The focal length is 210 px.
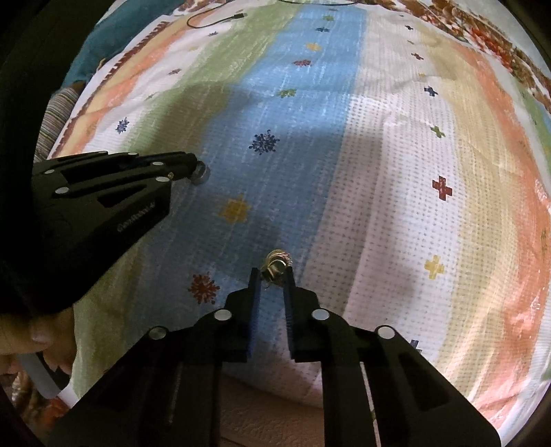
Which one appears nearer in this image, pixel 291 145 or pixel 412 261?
pixel 412 261

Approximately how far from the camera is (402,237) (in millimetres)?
118

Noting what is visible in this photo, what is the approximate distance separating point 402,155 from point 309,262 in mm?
106

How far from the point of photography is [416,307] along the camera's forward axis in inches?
4.09

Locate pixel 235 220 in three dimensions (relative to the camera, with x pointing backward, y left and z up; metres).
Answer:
(-0.143, 0.027, 0.003)

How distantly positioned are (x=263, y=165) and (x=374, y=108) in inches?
4.24

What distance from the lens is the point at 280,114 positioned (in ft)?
0.523

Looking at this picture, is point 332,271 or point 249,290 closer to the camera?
point 249,290

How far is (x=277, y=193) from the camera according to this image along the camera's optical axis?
0.143 meters

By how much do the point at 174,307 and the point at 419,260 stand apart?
0.169 m

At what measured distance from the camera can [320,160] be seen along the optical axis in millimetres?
143

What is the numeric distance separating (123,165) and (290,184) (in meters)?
0.114

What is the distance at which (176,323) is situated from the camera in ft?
0.414

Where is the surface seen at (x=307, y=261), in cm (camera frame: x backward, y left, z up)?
(-12.7, -1.9, -2.3)

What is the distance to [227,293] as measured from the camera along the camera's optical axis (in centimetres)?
12.8

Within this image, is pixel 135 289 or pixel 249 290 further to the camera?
pixel 135 289

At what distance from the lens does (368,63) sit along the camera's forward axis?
0.555 feet
